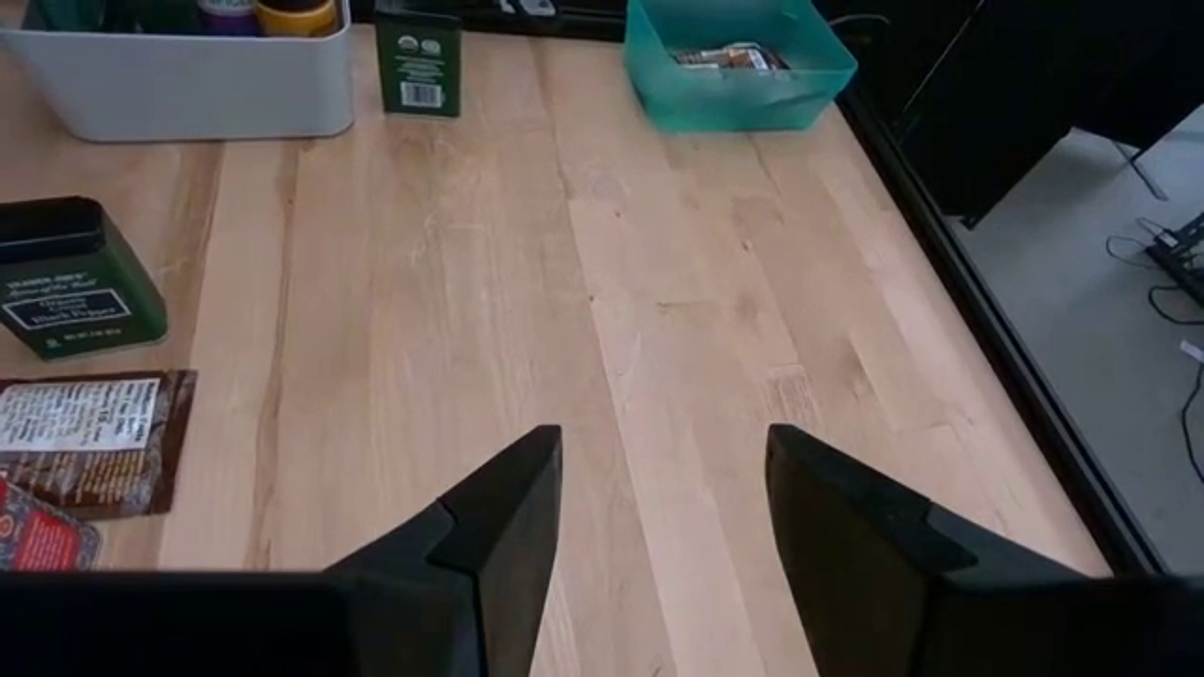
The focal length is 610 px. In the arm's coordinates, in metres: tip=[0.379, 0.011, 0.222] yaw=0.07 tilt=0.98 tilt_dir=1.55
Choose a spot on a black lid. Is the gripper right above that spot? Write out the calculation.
Black lid: pixel (51, 228)
Going straight down, the gripper lands at: (559, 648)
Error right in the picture ≈ -0.243 m
Error up in the picture ≈ 0.146 m
Picture right, in the arm's axes = (cos(yaw), sin(yaw)) = (cos(0.07), sin(0.07)) = (0.998, 0.070)
Picture up, in the arm's axes = (-sin(yaw), cos(yaw)) = (-0.070, 0.998)
Move = error right × picture right + error up × picture up = -0.243 × (0.998, 0.070) + 0.146 × (-0.070, 0.998) = (-0.253, 0.129) m
New position = tip + move = (0.379, 0.011) + (-0.253, 0.129) = (0.126, 0.140) m
Distance to move = √((-0.253)² + 0.129²) = 0.284 m
Lined up (within 0.02 m)? 0.284 ≥ 0.02, so no
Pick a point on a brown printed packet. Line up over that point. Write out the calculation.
Brown printed packet: pixel (95, 429)
Going straight down, the gripper lands at: (559, 648)
Error right in the picture ≈ -0.238 m
Error up in the picture ≈ 0.087 m
Picture right, in the arm's axes = (cos(yaw), sin(yaw)) = (cos(0.07), sin(0.07)) = (0.998, 0.070)
Picture up, in the arm's axes = (-sin(yaw), cos(yaw)) = (-0.070, 0.998)
Move = error right × picture right + error up × picture up = -0.238 × (0.998, 0.070) + 0.087 × (-0.070, 0.998) = (-0.244, 0.070) m
New position = tip + move = (0.379, 0.011) + (-0.244, 0.070) = (0.135, 0.081) m
Distance to move = √((-0.244)² + 0.070²) = 0.254 m
Lined up already (within 0.02 m)? 0.254 ≥ 0.02, so no
